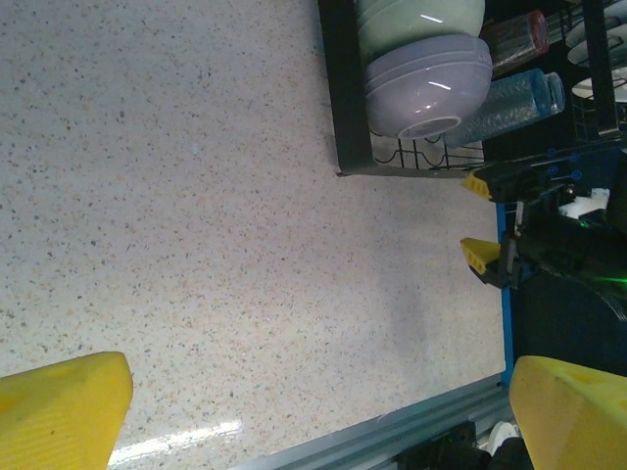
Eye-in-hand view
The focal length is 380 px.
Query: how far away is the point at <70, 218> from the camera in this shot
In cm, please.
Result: Looks like 27.1cm.
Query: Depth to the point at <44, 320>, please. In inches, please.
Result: 10.0in or so.
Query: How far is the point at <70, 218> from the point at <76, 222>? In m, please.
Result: Looks like 0.005m.
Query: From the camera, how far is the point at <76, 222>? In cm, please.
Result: Somewhere near 27.4cm.
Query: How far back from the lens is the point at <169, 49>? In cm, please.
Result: Depth: 33.4cm.
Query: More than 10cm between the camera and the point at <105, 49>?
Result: Yes
